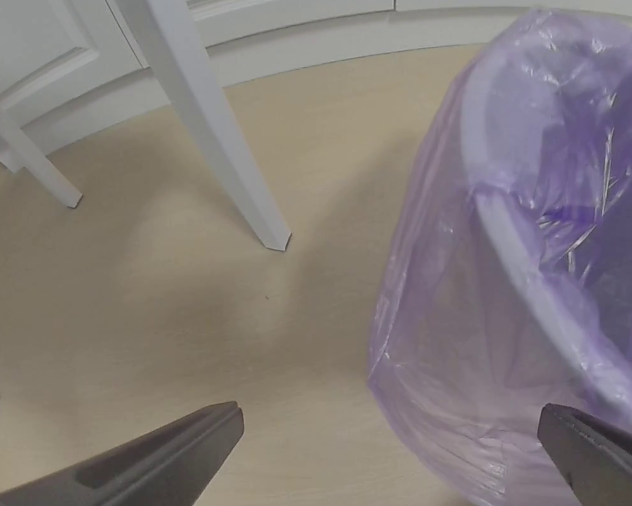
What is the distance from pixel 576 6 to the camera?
0.394 metres

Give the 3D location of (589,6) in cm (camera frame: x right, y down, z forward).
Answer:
(49.5, -48.2, 38.7)

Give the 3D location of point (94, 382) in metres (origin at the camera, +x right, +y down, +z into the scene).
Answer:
(-0.270, 0.152, 0.352)

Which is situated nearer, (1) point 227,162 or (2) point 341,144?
(1) point 227,162

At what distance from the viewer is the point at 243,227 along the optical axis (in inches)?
15.78

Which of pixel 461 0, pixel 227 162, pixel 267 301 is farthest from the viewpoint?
pixel 461 0

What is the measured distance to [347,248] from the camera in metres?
0.365

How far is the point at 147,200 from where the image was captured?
45.2 centimetres

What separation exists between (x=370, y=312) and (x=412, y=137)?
0.811ft

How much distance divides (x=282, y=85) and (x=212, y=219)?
0.844 feet

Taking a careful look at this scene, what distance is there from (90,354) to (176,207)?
216 millimetres

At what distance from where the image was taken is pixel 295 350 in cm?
32.7

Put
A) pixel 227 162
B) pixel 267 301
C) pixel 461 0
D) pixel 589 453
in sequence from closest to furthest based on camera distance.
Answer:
pixel 589 453
pixel 227 162
pixel 267 301
pixel 461 0

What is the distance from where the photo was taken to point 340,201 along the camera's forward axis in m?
0.393

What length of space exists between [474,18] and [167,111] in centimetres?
55.4

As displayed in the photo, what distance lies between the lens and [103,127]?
548mm

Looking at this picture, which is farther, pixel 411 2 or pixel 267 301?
pixel 411 2

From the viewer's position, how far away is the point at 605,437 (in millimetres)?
49

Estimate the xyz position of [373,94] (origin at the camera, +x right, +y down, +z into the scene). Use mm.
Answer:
(81, -242, 466)

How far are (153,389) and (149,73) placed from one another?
46.1cm

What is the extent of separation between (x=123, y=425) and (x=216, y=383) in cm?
12.6

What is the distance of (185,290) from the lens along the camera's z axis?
14.97 inches

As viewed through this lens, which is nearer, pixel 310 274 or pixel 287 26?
pixel 310 274
